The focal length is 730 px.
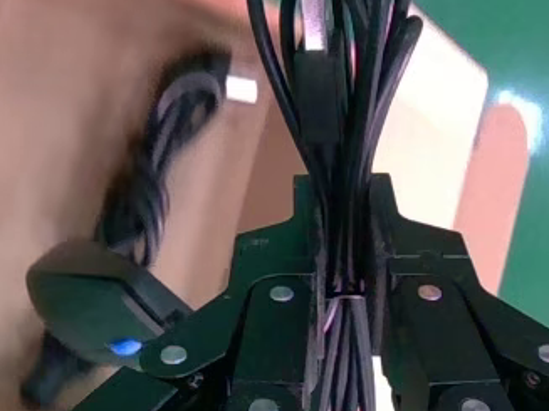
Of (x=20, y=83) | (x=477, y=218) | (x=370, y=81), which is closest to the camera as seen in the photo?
(x=370, y=81)

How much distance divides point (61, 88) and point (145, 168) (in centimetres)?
6.0

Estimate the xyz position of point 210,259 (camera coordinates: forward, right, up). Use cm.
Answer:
(43.7, -3.7, -3.2)

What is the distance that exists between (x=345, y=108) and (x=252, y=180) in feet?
0.99

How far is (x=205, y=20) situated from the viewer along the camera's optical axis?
0.42m

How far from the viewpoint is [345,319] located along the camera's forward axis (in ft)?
0.48

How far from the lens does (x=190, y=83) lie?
410 millimetres

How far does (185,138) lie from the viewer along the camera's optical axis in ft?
1.36

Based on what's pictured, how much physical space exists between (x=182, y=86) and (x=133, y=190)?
6.4cm

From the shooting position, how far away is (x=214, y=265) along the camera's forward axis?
1.437 feet

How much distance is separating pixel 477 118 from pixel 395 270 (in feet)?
1.45

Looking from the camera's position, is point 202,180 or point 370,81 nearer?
point 370,81

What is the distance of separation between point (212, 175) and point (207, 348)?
0.33m

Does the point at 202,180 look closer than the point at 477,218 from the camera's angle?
Yes

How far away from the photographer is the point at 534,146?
0.58 meters

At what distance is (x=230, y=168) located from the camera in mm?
439

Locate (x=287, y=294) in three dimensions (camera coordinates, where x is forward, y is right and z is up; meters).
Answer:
(0.114, 0.002, -0.014)

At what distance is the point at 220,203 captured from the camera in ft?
1.44

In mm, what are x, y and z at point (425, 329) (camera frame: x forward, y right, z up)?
(105, 22, -18)

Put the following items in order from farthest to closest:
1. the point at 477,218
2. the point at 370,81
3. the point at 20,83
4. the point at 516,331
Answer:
the point at 477,218 → the point at 20,83 → the point at 370,81 → the point at 516,331

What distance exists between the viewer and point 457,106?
52.3 centimetres

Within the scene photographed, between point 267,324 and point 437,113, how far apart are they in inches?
17.00

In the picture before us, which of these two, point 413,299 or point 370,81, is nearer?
point 413,299
